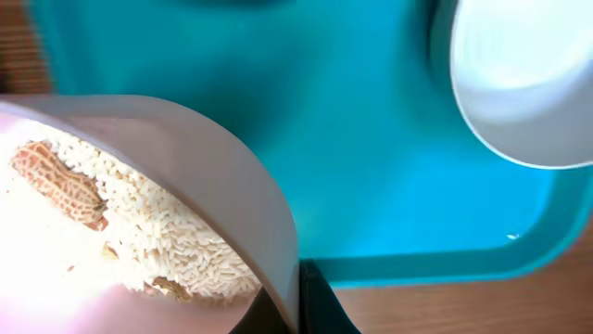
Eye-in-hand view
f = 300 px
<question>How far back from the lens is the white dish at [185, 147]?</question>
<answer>3.1 in</answer>
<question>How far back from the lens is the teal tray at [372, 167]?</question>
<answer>7.4 in</answer>
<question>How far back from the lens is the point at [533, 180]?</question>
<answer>7.6 in</answer>
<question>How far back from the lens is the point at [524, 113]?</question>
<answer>6.6 in</answer>
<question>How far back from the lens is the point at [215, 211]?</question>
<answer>2.6 in</answer>
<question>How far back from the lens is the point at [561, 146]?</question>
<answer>5.9 in</answer>
